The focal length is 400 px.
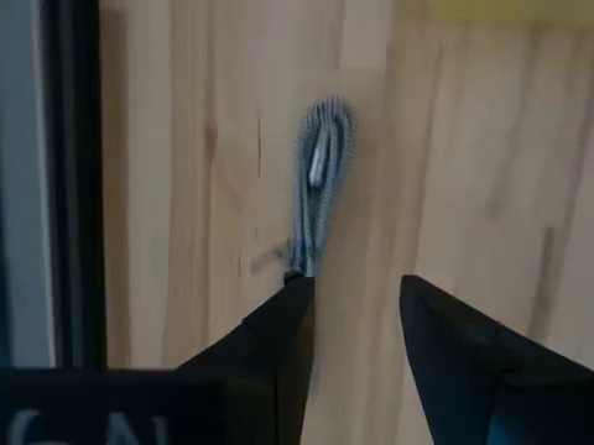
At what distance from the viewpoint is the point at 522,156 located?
184 mm

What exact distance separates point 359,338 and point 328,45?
15.5cm

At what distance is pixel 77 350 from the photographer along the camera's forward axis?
0.240 meters

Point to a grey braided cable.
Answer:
[317,186]

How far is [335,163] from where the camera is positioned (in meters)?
0.200

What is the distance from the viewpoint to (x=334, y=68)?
20.0 centimetres

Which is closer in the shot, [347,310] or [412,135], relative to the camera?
[412,135]

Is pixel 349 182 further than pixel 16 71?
No

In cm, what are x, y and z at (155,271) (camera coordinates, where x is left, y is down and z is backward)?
(8.3, 2.9, -24.2)

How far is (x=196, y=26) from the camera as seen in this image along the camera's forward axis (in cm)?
21.5

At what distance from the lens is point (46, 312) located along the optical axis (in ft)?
0.824

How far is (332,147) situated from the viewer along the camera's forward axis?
199 mm

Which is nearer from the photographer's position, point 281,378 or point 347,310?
point 281,378

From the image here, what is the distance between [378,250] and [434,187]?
0.043 meters

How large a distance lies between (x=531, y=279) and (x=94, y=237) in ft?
0.789

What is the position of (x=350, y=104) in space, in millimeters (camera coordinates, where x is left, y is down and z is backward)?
(-27, -60, -201)

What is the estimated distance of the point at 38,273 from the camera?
249mm

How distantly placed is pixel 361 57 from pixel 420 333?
151mm
